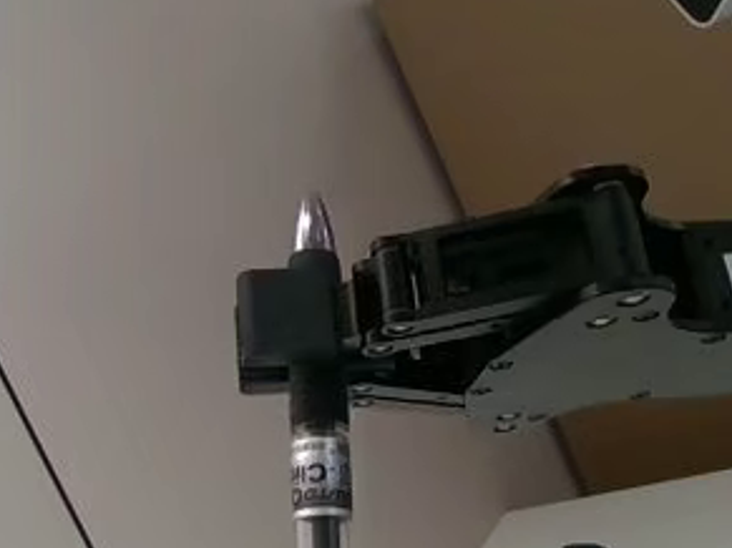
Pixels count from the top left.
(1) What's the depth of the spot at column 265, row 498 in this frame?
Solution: 67.4 cm
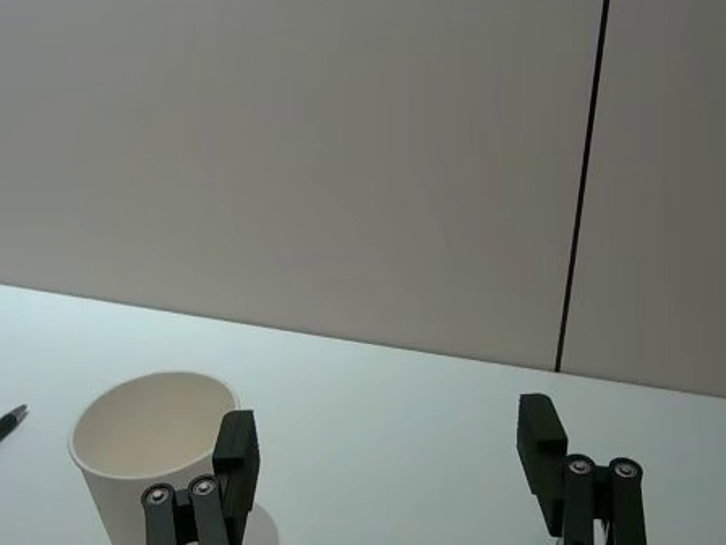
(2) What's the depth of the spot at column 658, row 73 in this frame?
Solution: 43.2 cm
